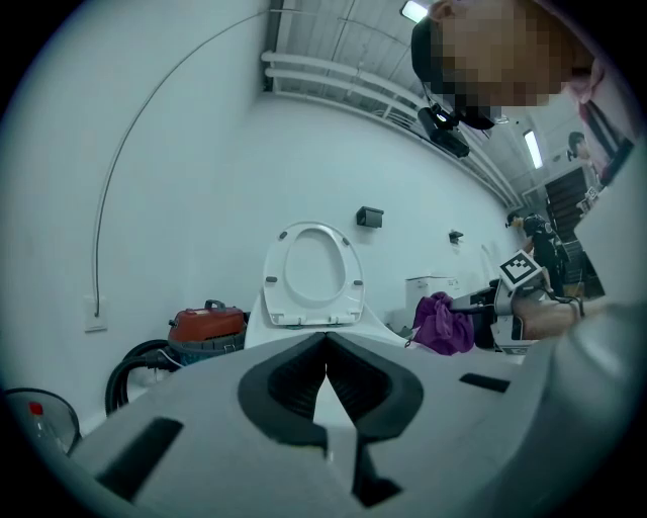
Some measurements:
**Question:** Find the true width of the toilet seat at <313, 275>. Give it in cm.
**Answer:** 36.1 cm

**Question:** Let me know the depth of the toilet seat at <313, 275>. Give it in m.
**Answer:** 0.566 m

